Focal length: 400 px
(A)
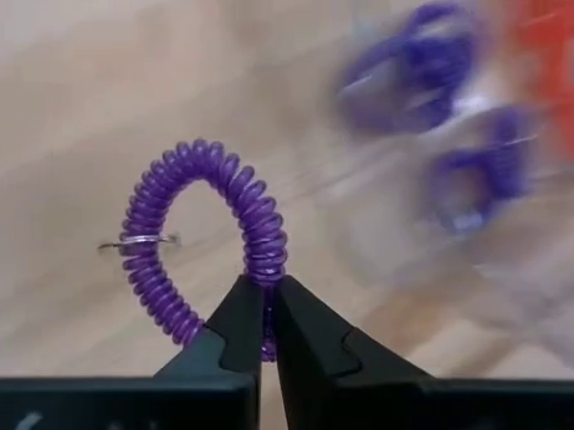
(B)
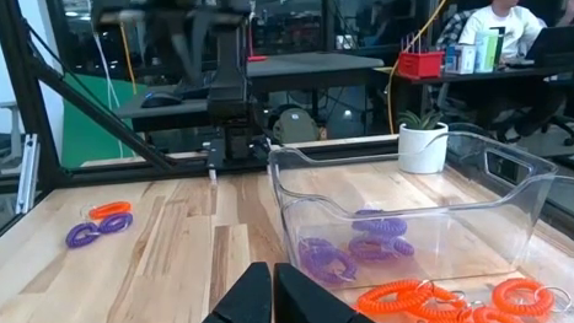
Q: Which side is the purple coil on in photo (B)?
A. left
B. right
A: B.
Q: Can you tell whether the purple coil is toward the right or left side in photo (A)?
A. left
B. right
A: A.
